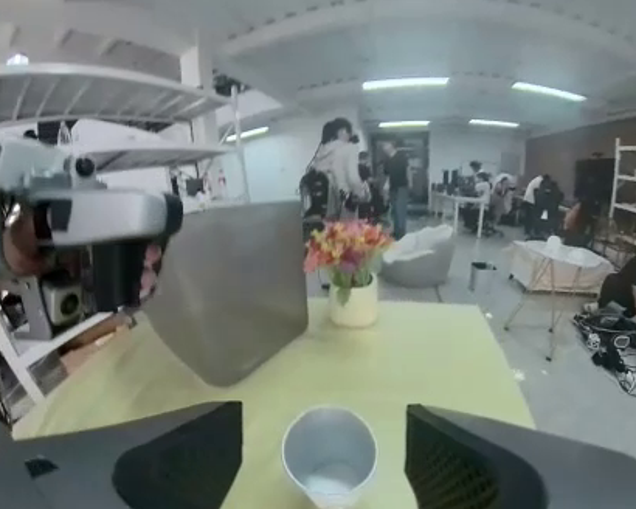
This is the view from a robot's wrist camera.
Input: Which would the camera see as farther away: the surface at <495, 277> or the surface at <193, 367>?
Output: The surface at <495, 277>
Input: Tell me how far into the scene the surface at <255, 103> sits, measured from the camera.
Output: 458 centimeters
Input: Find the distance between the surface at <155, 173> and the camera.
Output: 400 centimeters
